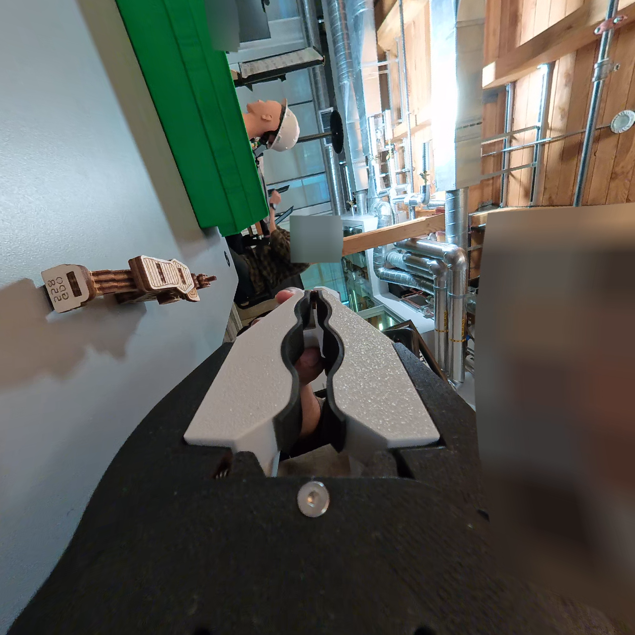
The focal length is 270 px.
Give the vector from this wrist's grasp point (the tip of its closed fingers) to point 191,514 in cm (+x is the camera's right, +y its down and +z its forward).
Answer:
(-2.3, 5.0, -10.5)

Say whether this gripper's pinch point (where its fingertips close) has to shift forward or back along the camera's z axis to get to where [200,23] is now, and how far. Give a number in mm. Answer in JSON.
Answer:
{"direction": "forward", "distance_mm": 155}

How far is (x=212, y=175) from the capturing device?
0.366 m

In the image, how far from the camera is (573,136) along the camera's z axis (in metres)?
2.211

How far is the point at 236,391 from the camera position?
77mm

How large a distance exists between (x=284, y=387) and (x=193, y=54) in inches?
17.05

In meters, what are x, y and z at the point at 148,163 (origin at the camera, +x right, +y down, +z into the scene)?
(-0.162, -0.148, 0.257)

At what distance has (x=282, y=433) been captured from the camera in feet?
0.229

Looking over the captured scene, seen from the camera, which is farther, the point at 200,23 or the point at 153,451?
the point at 200,23

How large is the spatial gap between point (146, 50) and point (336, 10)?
226.16 inches

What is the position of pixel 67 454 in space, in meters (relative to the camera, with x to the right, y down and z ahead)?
(-0.088, 0.048, 0.094)

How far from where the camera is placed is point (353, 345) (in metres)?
0.094

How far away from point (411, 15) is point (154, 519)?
527.8 centimetres

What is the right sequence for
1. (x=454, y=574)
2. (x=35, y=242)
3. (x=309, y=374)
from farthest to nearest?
(x=309, y=374) > (x=35, y=242) > (x=454, y=574)

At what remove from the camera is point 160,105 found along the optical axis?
333mm

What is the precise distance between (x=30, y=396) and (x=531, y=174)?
3.641 m

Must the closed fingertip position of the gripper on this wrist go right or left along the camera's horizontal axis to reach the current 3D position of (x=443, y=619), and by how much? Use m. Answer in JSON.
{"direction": "right", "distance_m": 0.018}

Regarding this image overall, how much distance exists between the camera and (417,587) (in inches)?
1.59

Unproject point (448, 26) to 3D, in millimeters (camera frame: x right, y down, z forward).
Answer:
(1021, -2267, 2074)

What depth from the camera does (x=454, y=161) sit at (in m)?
2.380

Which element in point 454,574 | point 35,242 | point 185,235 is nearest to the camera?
point 454,574

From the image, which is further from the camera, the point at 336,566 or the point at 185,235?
the point at 185,235

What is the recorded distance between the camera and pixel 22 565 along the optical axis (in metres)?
0.072

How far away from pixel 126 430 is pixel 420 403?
0.132 meters

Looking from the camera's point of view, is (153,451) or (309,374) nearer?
(153,451)

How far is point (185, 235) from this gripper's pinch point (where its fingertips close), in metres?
0.231

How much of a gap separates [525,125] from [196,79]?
3430 mm
